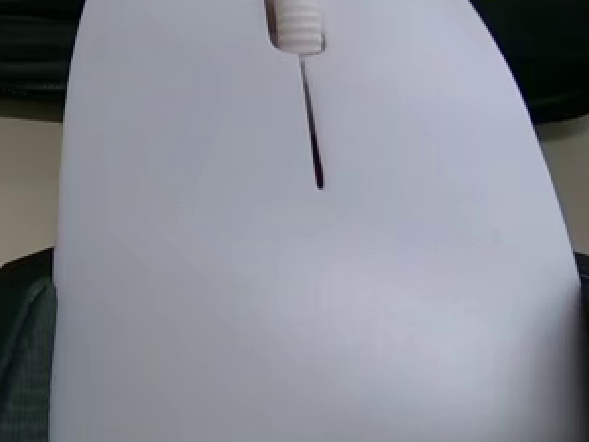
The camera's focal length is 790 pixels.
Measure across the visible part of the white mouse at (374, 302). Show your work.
Actual span ≈ 5.4 cm
Edge pixels: (58, 302), (578, 302)
Span in the image = 578 - 58 = 520 px
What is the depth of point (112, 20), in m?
0.104
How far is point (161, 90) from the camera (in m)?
0.095
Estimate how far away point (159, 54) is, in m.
0.099
